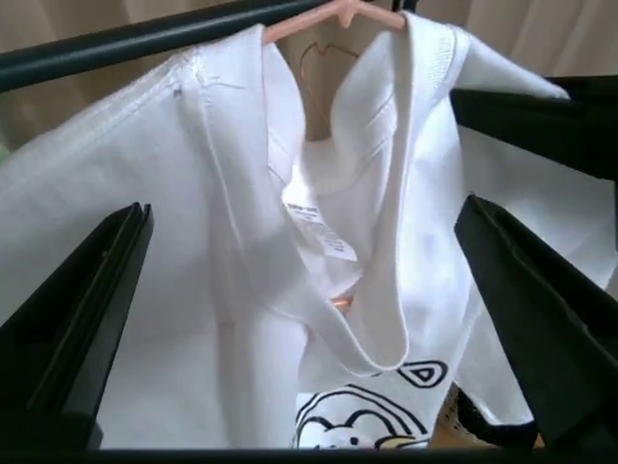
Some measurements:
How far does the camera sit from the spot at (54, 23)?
0.435 m.
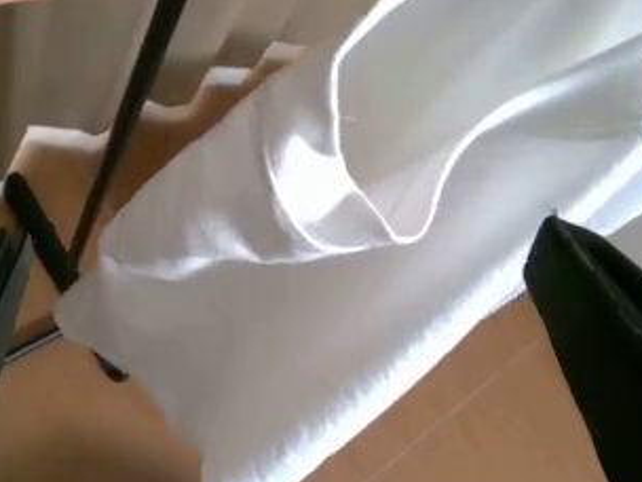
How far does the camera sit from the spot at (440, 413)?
1.386 m.
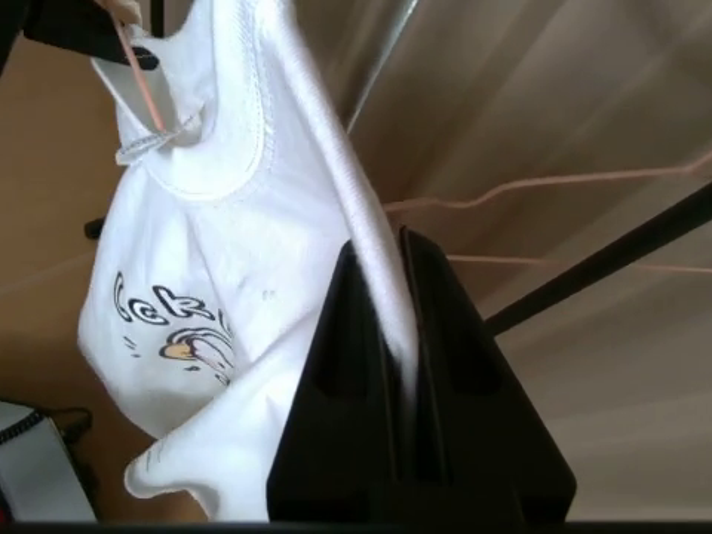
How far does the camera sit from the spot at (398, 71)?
0.722 m.
